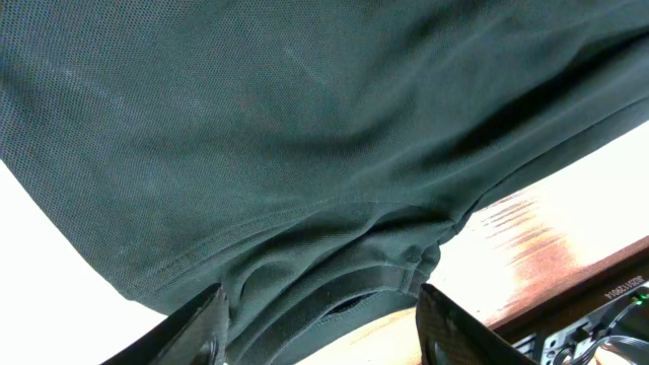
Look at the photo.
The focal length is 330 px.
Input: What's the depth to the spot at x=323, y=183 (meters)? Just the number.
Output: 0.176
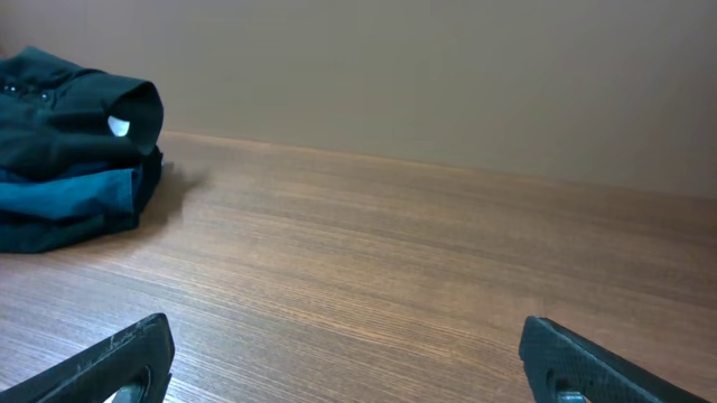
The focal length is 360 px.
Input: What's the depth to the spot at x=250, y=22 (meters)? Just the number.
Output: 0.591
